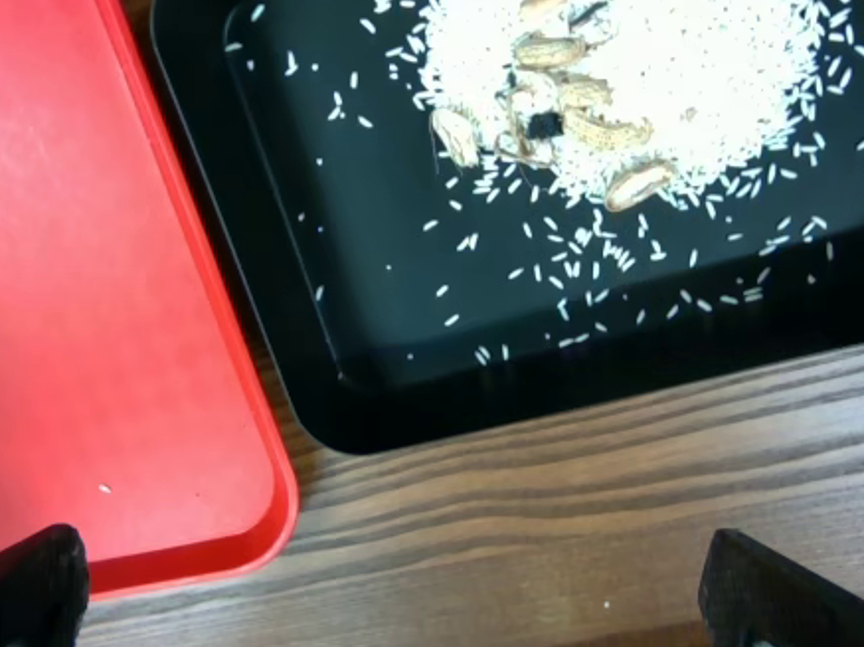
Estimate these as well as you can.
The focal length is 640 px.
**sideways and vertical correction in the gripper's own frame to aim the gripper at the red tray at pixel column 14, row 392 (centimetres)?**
left 18.1cm / down 8.5cm

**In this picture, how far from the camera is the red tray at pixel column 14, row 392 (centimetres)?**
roughly 30.3cm

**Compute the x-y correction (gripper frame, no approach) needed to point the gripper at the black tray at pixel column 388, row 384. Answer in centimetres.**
left 0.3cm / down 7.0cm

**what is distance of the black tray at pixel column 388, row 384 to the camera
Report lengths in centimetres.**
roughly 28.0cm

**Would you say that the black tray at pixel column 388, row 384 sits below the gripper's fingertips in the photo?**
no

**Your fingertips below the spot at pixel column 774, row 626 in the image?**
no

